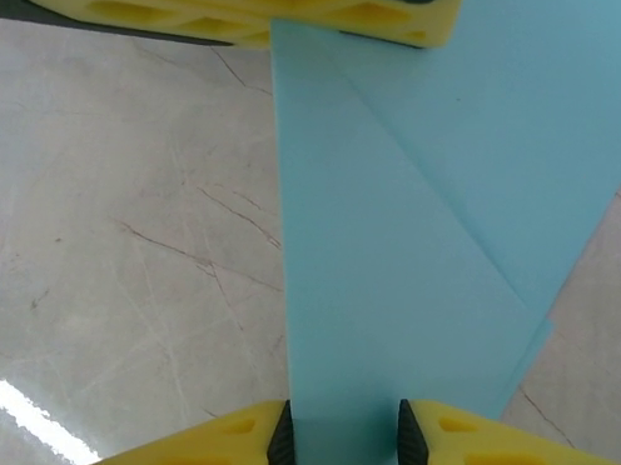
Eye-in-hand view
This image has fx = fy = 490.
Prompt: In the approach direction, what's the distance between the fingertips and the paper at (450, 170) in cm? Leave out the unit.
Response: 4.6

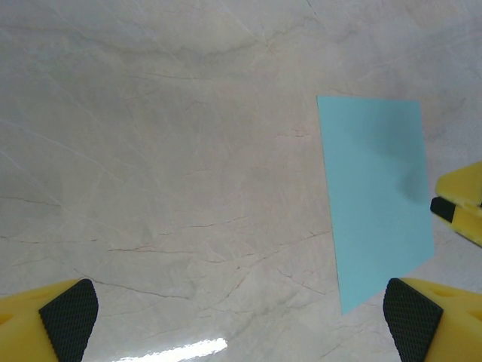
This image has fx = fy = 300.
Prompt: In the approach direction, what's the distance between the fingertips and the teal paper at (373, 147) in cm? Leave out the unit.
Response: 21.1

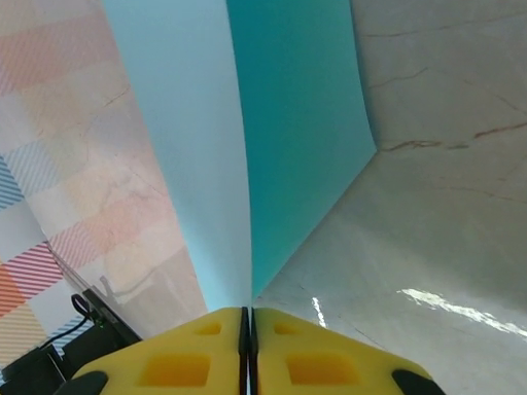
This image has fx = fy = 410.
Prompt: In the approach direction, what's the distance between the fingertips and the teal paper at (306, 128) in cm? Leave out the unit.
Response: 1.5

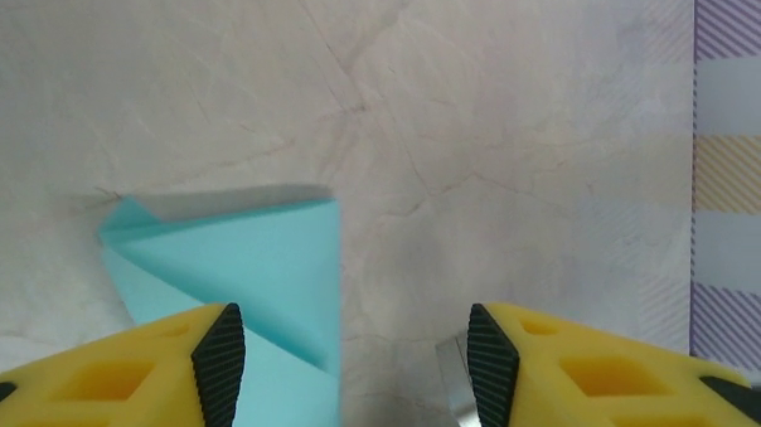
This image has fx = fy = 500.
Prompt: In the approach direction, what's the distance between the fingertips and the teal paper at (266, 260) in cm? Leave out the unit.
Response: 6.6

